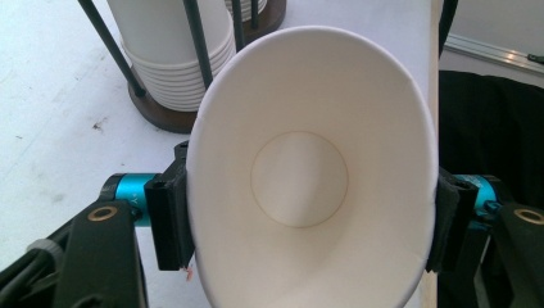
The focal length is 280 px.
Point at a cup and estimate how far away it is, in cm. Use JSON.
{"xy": [308, 186], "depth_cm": 14.6}
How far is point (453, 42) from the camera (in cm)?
120.6
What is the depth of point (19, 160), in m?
0.207
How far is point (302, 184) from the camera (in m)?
0.147
